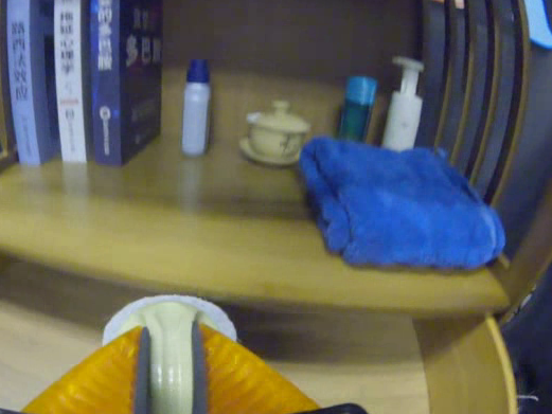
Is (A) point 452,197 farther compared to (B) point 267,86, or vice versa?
(B) point 267,86

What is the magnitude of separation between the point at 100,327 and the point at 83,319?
23mm

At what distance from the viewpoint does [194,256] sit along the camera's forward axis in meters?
0.24

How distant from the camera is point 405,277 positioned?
0.851ft

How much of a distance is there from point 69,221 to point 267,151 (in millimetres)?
254

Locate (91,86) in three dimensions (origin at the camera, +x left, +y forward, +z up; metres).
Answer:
(0.192, 0.316, 0.154)

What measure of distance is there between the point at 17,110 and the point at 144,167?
17.5 centimetres

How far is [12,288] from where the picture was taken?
0.29 m

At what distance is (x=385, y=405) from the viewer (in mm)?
268

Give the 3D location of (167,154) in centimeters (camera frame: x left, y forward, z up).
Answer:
(13.8, 42.9, 8.0)

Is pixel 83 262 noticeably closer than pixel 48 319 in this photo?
Yes

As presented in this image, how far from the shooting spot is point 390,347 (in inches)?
13.23

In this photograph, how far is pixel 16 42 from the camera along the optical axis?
259 mm

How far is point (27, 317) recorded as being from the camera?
268 millimetres

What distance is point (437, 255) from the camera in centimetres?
25.7

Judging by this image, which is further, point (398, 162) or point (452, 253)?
point (398, 162)

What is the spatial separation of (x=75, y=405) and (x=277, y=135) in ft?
1.25

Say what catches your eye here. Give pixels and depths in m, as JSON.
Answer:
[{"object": "teal bottle", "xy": [358, 107], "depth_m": 0.419}, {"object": "countertop", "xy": [163, 239], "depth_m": 0.253}, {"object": "white pump bottle", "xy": [404, 105], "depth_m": 0.426}, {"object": "folded blue towel", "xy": [397, 205], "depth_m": 0.263}, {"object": "saucer", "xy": [269, 160], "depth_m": 0.429}]
